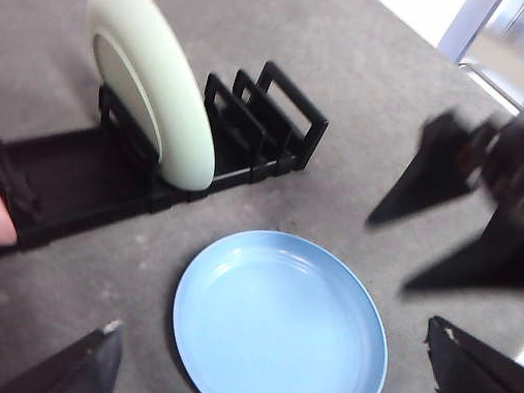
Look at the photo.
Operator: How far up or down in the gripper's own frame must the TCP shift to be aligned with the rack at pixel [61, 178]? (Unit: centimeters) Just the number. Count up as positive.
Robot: -5.1
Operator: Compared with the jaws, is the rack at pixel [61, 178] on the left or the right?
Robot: left
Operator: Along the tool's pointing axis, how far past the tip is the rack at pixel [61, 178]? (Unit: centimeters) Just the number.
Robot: 33.7
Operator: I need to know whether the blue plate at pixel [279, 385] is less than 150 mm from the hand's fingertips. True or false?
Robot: False.
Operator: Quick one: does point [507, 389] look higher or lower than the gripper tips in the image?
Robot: Lower.
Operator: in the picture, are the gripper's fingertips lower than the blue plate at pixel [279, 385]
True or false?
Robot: False.
